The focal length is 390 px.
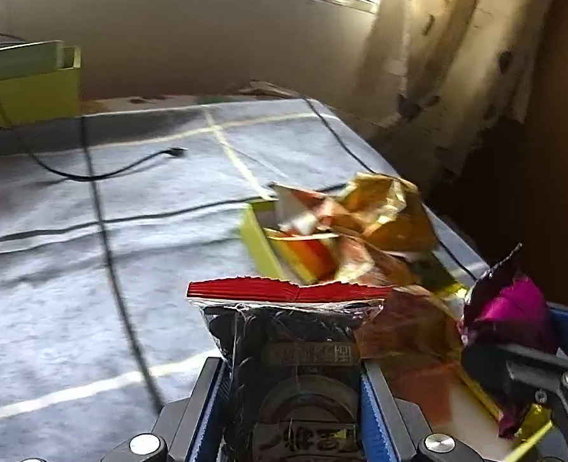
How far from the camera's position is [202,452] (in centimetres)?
7.8

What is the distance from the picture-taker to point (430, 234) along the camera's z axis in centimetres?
33.1

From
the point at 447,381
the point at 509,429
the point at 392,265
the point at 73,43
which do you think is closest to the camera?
the point at 509,429

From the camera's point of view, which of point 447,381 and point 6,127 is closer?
point 447,381

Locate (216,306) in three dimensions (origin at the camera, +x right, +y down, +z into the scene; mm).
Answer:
(-20, 22, 114)

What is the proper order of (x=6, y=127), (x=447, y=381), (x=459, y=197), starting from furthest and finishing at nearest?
(x=459, y=197), (x=6, y=127), (x=447, y=381)

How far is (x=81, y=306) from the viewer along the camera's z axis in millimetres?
253

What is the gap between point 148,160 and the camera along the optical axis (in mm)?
419

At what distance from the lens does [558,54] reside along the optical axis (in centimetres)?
74.5

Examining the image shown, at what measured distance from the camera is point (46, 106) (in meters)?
0.385

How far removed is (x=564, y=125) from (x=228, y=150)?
0.842 metres

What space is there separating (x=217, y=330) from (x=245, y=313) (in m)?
0.012

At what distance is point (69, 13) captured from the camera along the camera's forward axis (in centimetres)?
50.1

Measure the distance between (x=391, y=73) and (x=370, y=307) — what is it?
0.735 meters

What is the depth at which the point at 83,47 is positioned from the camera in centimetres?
54.3

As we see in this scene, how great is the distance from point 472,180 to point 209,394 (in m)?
1.114

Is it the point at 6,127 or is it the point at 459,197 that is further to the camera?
the point at 459,197

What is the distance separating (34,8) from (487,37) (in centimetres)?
91.3

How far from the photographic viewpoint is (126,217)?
0.337m

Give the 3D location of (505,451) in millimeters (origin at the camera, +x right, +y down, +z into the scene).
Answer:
(166, 159, 222)

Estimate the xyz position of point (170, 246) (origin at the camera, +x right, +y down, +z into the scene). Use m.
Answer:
(-0.095, 0.012, 0.319)

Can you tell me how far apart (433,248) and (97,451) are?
0.312 m

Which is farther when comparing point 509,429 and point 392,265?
point 392,265
